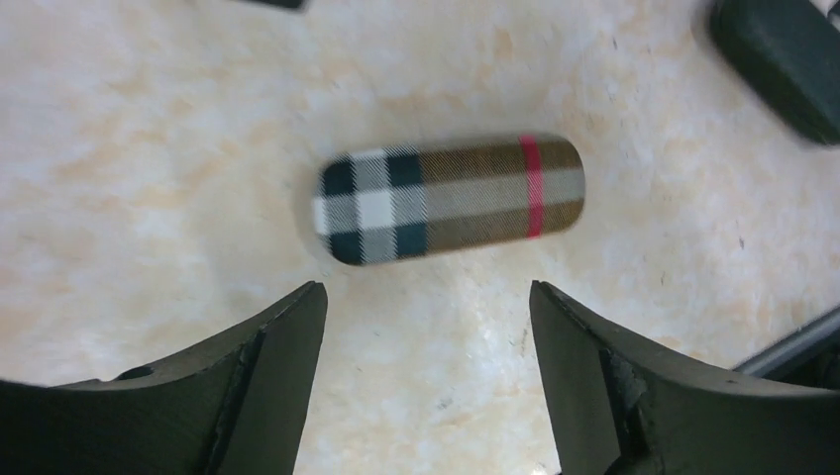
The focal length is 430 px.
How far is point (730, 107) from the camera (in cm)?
33.2
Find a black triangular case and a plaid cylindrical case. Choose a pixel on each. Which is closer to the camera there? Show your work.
Black triangular case: at (783, 59), depth ≈ 30.9 cm
Plaid cylindrical case: at (450, 197), depth ≈ 22.5 cm
Compare the depths: 22.5 < 30.9
Answer: plaid cylindrical case
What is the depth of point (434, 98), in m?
0.266
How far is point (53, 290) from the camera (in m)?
0.210
